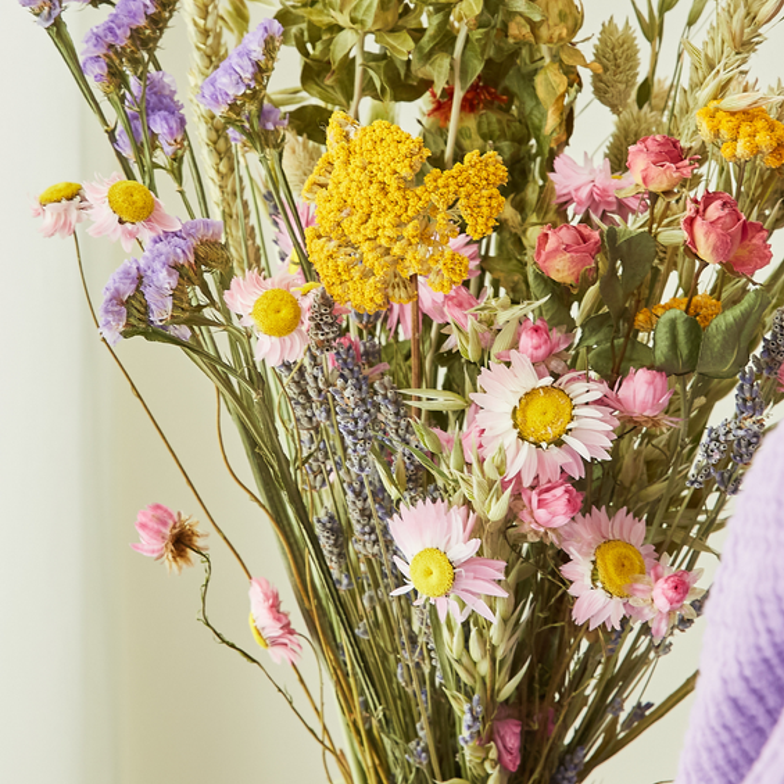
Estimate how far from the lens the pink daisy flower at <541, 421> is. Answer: Depth: 765 mm.
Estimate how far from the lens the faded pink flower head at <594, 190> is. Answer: Depth: 786 mm.
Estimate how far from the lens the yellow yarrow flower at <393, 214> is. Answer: Depth: 757 mm.
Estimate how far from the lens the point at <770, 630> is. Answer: Depth: 564 mm.
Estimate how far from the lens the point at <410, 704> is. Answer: Depth: 883 mm.
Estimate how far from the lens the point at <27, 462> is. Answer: Depth: 1201 mm.
